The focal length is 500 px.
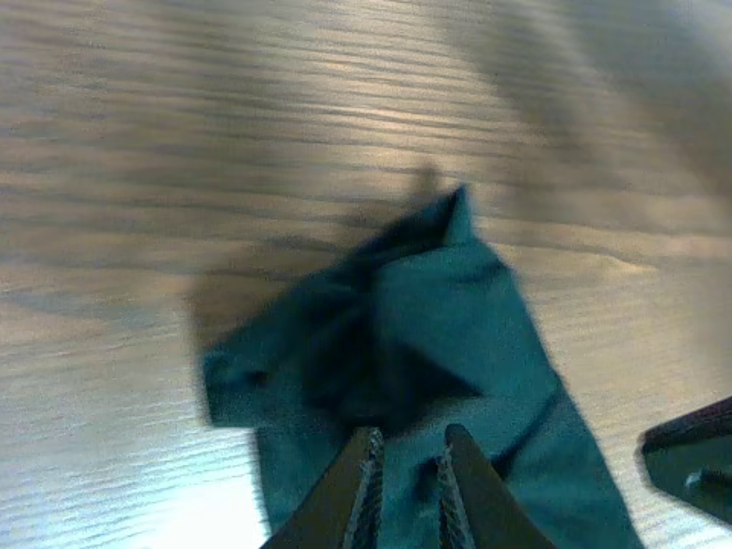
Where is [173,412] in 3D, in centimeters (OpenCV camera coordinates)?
(-7.4, 5.3, 19.6)

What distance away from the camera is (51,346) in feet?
0.612

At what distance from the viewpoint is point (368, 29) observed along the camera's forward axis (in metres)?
0.247

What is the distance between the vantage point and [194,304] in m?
0.204

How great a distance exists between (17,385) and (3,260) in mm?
45

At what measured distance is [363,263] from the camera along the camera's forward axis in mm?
226

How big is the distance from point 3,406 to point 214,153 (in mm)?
120

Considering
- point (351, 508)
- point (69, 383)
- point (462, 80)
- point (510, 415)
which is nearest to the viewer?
point (351, 508)

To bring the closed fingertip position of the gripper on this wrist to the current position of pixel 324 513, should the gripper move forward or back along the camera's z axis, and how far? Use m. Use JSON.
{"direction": "back", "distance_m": 0.033}

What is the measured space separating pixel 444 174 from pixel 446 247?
4.0 centimetres

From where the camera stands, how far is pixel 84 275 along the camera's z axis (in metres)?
0.193

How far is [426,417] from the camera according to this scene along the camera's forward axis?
0.214 metres

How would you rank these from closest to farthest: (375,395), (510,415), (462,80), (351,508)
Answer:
1. (351,508)
2. (375,395)
3. (510,415)
4. (462,80)

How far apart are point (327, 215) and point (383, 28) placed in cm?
10.5

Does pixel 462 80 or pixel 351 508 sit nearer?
pixel 351 508

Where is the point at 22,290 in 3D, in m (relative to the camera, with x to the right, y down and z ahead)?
(-0.123, 0.006, 0.186)

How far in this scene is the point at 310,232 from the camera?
0.735 ft

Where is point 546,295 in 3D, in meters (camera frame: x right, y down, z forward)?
(0.098, 0.011, 0.262)

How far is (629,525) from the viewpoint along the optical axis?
256mm

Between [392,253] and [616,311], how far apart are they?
14.5 cm

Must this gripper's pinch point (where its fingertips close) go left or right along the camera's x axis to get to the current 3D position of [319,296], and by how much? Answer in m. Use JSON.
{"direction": "left", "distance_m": 0.026}

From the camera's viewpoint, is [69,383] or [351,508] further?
[69,383]

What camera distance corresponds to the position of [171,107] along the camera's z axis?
0.211 metres

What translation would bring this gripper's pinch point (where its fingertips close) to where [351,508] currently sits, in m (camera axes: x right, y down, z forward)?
(-0.008, -0.003, -0.031)

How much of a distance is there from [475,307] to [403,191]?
0.220 feet

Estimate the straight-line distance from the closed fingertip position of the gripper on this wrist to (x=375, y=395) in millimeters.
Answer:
119
